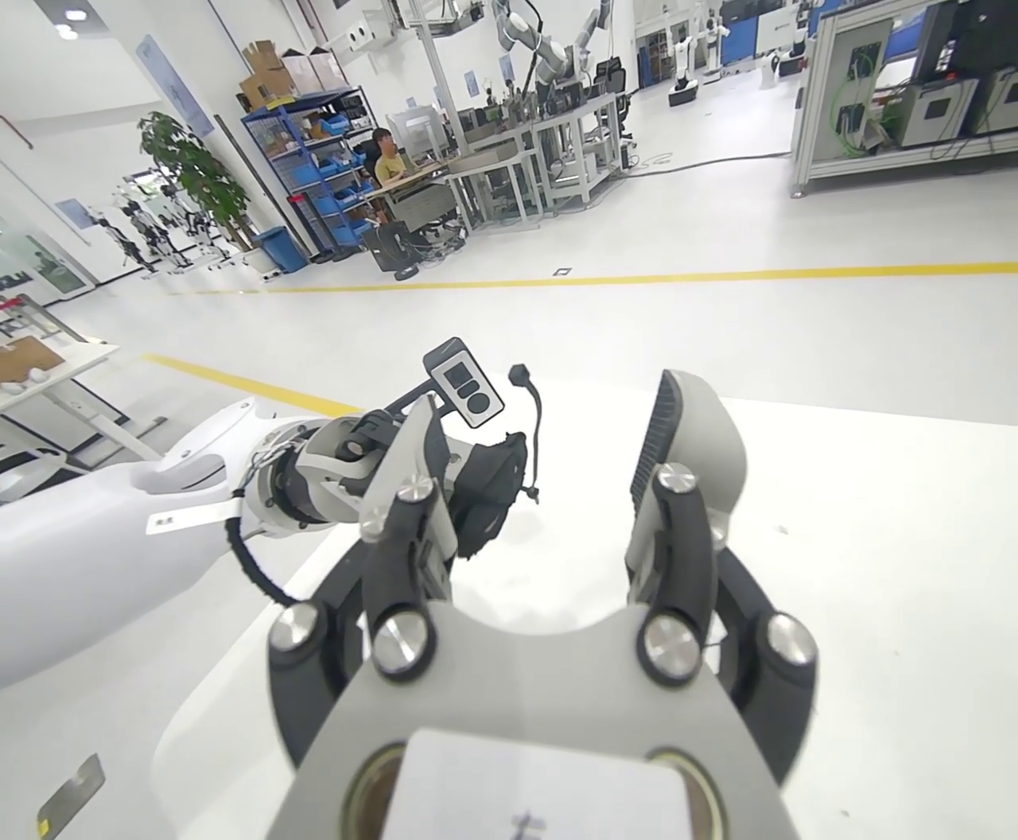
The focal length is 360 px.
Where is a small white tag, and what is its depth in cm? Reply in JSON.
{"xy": [461, 786], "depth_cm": 4.4}
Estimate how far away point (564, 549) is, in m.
0.39
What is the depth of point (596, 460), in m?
0.47
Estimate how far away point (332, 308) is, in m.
3.43
